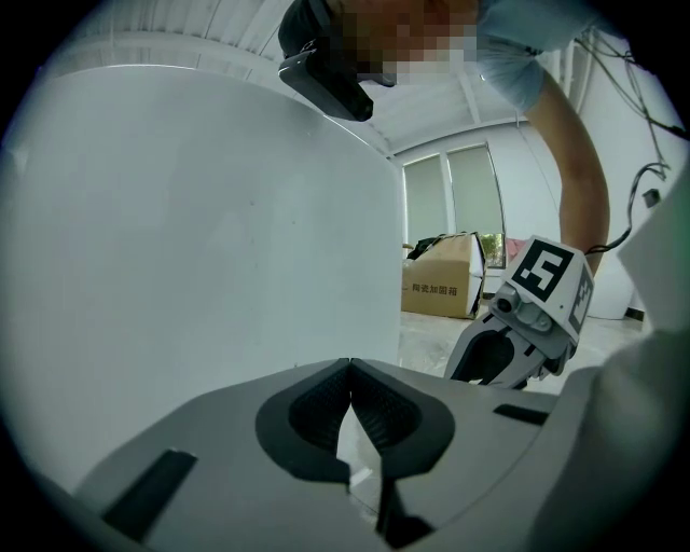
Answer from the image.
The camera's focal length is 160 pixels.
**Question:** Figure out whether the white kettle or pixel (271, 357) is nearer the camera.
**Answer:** I'd need a view that shows the white kettle, and this one doesn't.

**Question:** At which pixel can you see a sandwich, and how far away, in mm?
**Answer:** I can't tell, because I don't see any sandwich.

**Question:** Where in the image do you see the cardboard box, and how far from the camera (in mm)?
**Answer:** (441, 279), 1155 mm

**Question:** Need to know the nearer one: pixel (412, 224) or pixel (376, 205).
**Answer:** Pixel (376, 205).

